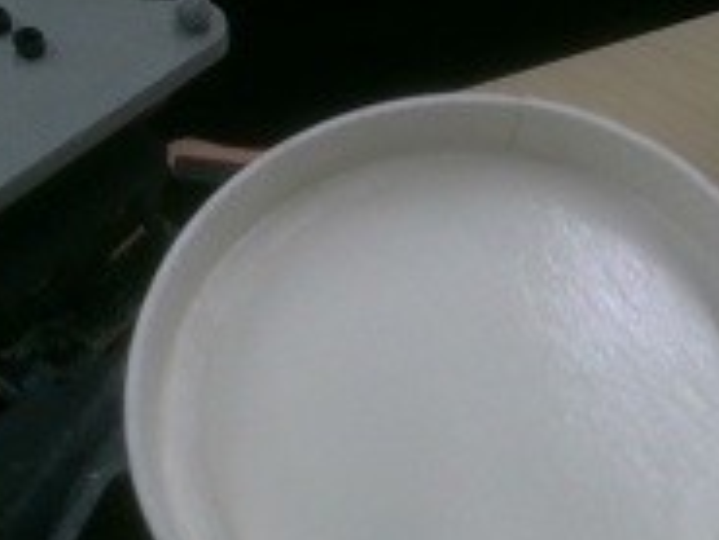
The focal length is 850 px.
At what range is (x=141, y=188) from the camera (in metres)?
0.173

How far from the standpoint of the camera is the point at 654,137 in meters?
0.396

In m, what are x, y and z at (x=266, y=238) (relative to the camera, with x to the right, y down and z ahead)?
(-0.010, -0.003, 0.091)

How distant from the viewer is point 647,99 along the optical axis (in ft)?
1.390

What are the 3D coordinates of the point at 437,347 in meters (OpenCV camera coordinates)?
(0.008, 0.008, 0.085)

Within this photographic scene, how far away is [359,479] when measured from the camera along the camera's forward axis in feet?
0.259

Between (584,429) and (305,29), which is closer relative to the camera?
(584,429)

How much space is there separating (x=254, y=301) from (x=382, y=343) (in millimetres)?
14

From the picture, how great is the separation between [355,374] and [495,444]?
0.61 inches

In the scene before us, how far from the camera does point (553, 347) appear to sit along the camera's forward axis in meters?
0.086

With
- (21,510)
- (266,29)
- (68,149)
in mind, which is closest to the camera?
(21,510)

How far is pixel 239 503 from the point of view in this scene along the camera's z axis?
7.8 centimetres

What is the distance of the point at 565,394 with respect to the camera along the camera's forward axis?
0.083 m

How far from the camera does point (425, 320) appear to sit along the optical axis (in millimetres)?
87

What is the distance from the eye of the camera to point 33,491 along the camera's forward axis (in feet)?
0.227

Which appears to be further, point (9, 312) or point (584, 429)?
point (9, 312)

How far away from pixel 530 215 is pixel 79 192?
0.319 feet

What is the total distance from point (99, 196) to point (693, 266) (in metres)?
0.114

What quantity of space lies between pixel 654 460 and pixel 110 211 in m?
0.120

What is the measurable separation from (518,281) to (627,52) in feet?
1.360

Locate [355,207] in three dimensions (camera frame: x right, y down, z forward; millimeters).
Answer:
(0, -7, 94)

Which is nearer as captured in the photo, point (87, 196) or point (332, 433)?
point (332, 433)

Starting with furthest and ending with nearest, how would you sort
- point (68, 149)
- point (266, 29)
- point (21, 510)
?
point (266, 29)
point (68, 149)
point (21, 510)
